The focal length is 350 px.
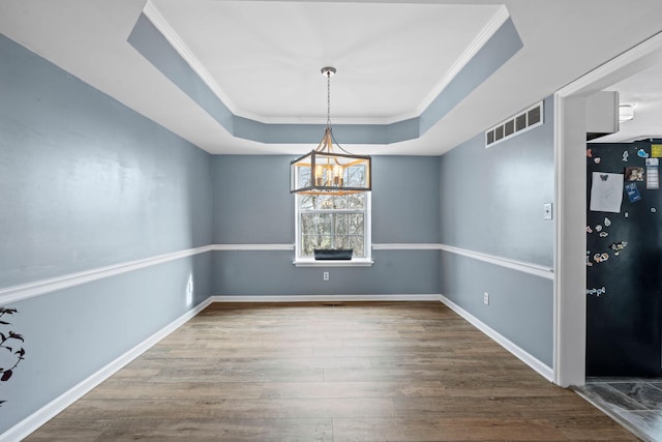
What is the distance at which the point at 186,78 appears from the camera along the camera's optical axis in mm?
2771

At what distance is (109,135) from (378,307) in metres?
3.65

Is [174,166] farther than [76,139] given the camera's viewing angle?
Yes

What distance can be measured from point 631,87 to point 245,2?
326 centimetres

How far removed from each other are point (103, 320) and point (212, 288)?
2434mm

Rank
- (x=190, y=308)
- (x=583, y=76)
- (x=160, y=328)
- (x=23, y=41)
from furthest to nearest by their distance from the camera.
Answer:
1. (x=190, y=308)
2. (x=160, y=328)
3. (x=583, y=76)
4. (x=23, y=41)

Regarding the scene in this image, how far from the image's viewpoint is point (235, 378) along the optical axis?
2697mm

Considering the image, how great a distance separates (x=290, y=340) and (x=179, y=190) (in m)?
2.11

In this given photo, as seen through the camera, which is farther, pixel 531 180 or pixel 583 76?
pixel 531 180

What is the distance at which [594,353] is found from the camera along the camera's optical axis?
2.73 meters

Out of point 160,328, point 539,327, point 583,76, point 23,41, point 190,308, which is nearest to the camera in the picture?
point 23,41

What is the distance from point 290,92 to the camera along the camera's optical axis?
3.57 metres

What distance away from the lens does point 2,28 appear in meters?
1.81

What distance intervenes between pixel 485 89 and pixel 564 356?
2075 millimetres

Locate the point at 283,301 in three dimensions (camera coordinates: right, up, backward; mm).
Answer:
(-693, -1188, -5109)

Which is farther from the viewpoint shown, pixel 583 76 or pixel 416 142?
pixel 416 142

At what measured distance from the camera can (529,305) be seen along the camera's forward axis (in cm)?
298

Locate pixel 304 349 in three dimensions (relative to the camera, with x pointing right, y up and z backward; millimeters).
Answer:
(-247, -1203, -3254)

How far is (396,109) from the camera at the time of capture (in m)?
4.14

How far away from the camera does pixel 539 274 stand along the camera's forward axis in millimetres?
2805

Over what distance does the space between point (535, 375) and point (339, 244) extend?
10.2 feet

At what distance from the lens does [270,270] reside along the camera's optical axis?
5.14 meters

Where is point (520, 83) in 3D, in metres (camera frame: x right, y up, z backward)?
(1.36, 0.99, -2.49)
